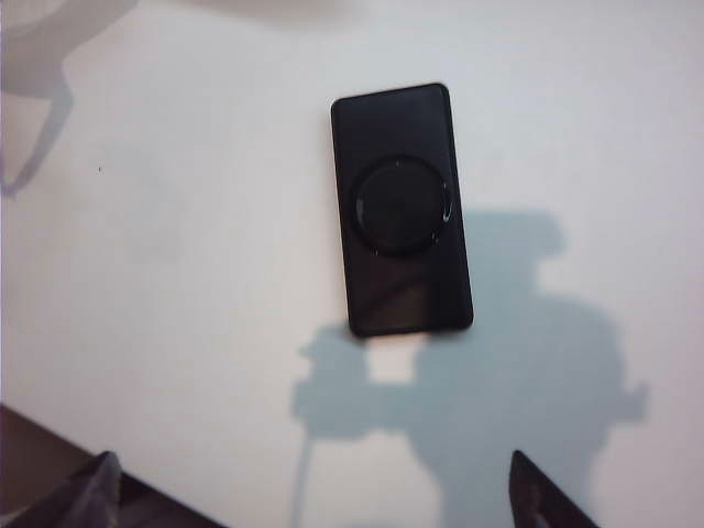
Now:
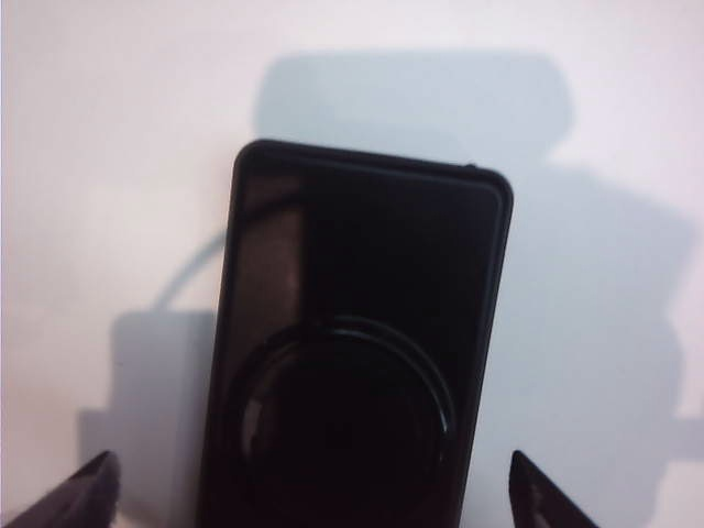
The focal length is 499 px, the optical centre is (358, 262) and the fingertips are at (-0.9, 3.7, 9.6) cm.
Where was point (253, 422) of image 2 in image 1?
[361, 208]
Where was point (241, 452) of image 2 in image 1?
[358, 222]
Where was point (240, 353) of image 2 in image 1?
[349, 181]
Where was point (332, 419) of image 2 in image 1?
[394, 197]
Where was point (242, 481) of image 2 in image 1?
[361, 236]
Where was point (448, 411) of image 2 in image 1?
[443, 180]
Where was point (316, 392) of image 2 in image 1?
[384, 188]
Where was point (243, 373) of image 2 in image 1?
[352, 189]
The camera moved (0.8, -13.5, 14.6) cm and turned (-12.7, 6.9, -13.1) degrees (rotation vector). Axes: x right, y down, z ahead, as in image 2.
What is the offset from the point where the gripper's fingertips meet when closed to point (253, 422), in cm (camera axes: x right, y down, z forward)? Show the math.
Match in image 1: (361, 208)
Lens distortion: small
With the camera's turn undone = (361, 208) rotated by (12.7, -6.9, 13.1) degrees = (326, 87)
Parallax in y = 87 - 422 = -335 px
Pixels from centre = 87 - 262 = -175 px
Depth = (focal length * move down - pixels from centre * move ahead) / parallax = (499 * (-13.5) - (-175) * 14.6) / (-335) = (-6736.5 - (-2555)) / (-335) = -4181.5 / (-335) = 12.5 cm
Right of the camera = (x - centre x) * depth / focal length = (253 - 358) * 12.5 / 499 = -2.6 cm
Down from the camera = (y - centre y) * depth / focal length = (422 - 262) * 12.5 / 499 = 4.0 cm
Offset = (right, down, depth) - fingertips = (-2.6, 4.0, 12.5) - (-0.9, 3.7, 9.6) = (-1.7, 0.3, 2.9) cm
Between the fingers? no
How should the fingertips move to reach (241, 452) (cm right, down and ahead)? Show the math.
Match in image 1: (358, 222)
Lens distortion: small
With the camera's turn undone = (358, 222) rotated by (12.7, -6.9, 13.1) degrees = (319, 101)
Parallax in y = 101 - 452 = -351 px
Pixels from centre = 101 - 262 = -161 px
Depth = (focal length * move down - pixels from centre * move ahead) / parallax = (499 * (-13.5) - (-161) * 14.6) / (-351) = (-6736.5 - (-2350.6)) / (-351) = -4385.9 / (-351) = 12.5 cm
Right of the camera = (x - centre x) * depth / focal length = (241 - 358) * 12.5 / 499 = -2.9 cm
Down from the camera = (y - centre y) * depth / focal length = (452 - 262) * 12.5 / 499 = 4.8 cm
Offset = (right, down, depth) - fingertips = (-2.9, 4.8, 12.5) - (-0.9, 3.7, 9.6) = (-2.0, 1.1, 2.9) cm
Between the fingers? no
